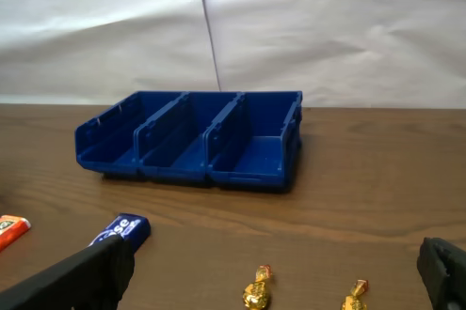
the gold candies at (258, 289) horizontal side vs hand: Left
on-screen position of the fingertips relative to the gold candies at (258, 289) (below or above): Above
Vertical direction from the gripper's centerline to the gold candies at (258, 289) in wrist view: Down
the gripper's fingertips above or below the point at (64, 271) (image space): Above
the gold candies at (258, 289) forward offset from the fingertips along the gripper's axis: 9.8 centimeters
